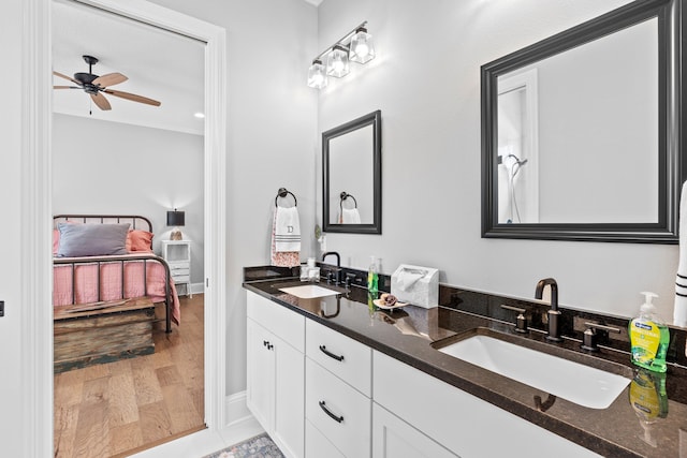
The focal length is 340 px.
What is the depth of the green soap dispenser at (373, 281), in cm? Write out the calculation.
Edges: (372, 257), (372, 299)
Real span ~ 21.8 cm
Span in the image = 299 - 257 = 42 px
Distance = focal length * real span / span in the image = 340 * 21.8 / 42 = 176.5 cm
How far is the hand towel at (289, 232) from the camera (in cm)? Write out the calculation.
Edges: (287, 207), (287, 252)
Real span ~ 27.8 cm
Span in the image = 252 - 207 = 45 px
Distance = focal length * real span / span in the image = 340 * 27.8 / 45 = 210.0 cm
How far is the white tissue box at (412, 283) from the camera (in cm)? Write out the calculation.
Edges: (390, 286), (439, 286)
Real span ~ 21.6 cm
Span in the image = 439 - 390 = 49 px
Distance = focal length * real span / span in the image = 340 * 21.6 / 49 = 149.9 cm
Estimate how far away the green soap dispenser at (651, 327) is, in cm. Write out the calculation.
Edges: (650, 292), (650, 371)
Real span ~ 19.9 cm
Span in the image = 371 - 292 = 79 px
Distance = focal length * real span / span in the image = 340 * 19.9 / 79 = 85.6 cm
